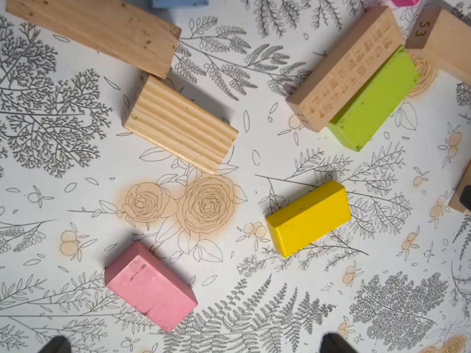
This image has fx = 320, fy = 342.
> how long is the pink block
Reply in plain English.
The longest visible dimension of the pink block is 2.5 inches.
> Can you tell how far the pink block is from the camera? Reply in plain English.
The camera sees the pink block at a depth of 7.9 inches.
